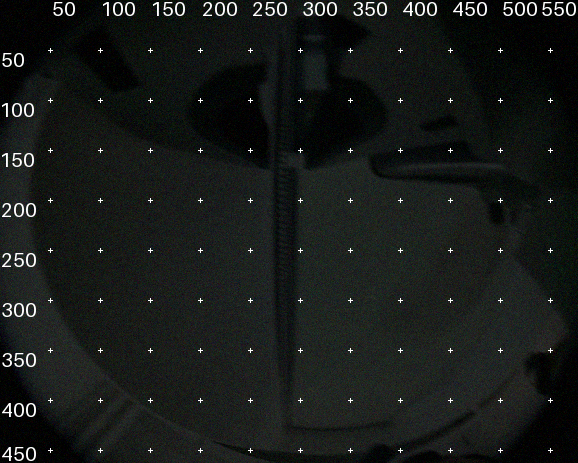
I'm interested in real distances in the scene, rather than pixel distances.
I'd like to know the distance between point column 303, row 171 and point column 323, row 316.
I get 230 millimetres.

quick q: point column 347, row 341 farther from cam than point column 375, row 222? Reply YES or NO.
YES.

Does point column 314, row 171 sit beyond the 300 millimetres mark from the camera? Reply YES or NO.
NO.

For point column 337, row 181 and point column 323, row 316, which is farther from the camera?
Point column 323, row 316 is further.

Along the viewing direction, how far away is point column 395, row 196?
Roughly 158 millimetres.

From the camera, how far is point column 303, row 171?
The depth is 173 millimetres.

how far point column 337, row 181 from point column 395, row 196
Roughly 86 millimetres.

